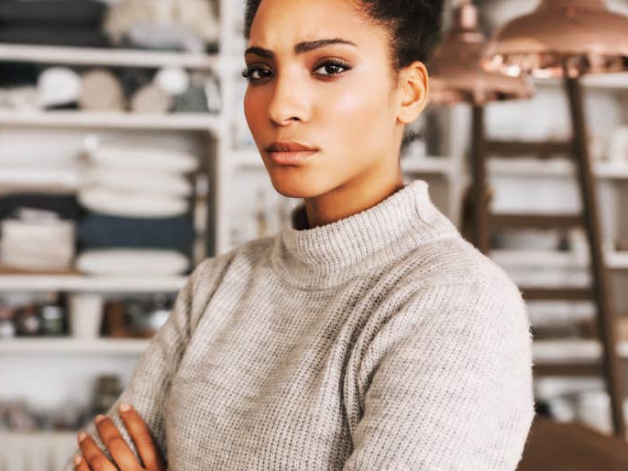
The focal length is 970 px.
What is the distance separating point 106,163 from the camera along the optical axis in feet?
10.8

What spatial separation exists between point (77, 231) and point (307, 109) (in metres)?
2.33

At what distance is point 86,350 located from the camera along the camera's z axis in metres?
3.26

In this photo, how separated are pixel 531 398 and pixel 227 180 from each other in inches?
92.4

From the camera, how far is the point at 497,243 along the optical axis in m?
3.69

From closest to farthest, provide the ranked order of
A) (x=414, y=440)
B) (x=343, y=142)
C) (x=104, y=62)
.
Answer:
(x=414, y=440) → (x=343, y=142) → (x=104, y=62)

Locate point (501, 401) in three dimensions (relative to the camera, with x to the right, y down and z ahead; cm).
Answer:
(18, 17, 99)

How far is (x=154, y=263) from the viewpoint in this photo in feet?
10.8

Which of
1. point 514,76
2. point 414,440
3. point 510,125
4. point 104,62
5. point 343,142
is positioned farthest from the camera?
point 510,125

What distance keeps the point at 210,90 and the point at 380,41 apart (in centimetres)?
223

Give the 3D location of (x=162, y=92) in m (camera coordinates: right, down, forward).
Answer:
(-0.51, -0.49, 3.27)

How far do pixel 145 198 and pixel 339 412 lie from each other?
2.36 metres

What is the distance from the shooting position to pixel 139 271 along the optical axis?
3.28 m

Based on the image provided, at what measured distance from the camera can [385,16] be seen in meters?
1.14

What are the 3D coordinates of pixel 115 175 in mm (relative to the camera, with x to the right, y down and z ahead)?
(-680, -206, 3283)

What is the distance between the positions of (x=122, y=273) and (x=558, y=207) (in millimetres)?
1833

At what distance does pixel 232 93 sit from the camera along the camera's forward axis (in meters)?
3.33

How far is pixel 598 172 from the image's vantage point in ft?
12.2

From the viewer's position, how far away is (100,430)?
1320mm

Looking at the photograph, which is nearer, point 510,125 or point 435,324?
point 435,324

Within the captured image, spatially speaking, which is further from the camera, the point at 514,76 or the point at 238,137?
the point at 238,137

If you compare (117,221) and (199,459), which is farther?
(117,221)

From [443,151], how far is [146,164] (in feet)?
3.61
